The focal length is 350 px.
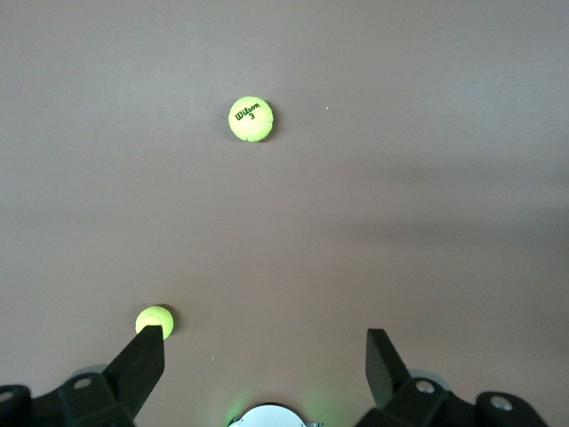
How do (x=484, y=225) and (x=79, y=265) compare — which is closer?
(x=484, y=225)

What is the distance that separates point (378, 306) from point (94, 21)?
2.260ft

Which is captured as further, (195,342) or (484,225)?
(195,342)

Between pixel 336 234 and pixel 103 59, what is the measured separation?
0.49 meters

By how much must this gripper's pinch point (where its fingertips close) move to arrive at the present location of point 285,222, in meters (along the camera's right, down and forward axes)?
(0.008, -0.052, 0.453)

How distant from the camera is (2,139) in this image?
605 mm

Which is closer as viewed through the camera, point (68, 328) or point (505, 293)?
point (505, 293)

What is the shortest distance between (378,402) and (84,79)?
2.139 ft

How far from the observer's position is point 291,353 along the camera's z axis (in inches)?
26.97

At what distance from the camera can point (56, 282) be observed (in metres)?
0.67

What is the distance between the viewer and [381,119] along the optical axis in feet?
1.85

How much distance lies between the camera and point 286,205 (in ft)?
2.00

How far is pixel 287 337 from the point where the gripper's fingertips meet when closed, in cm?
54.0

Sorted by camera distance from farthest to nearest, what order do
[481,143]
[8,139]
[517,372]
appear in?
[517,372] > [8,139] > [481,143]

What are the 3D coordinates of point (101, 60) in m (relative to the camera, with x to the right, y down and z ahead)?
(-0.306, -0.258, 0.564)

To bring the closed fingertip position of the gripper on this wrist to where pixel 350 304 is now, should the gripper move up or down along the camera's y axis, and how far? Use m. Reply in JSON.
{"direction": "down", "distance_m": 0.103}

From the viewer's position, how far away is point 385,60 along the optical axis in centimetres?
54.1

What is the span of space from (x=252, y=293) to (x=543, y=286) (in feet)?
1.76

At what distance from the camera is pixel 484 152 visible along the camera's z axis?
569mm

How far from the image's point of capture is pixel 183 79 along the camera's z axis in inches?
22.22

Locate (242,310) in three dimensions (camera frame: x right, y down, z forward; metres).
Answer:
(-0.087, 0.179, 0.666)

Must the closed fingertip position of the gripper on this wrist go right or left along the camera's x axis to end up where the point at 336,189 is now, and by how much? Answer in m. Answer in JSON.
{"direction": "right", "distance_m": 0.095}

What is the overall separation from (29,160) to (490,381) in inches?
38.04

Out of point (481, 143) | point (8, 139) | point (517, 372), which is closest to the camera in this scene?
point (481, 143)

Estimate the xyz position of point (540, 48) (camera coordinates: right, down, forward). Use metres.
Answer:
(0.390, -0.259, 0.525)

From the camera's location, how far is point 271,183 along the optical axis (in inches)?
23.65

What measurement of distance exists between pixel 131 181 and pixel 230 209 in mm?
185
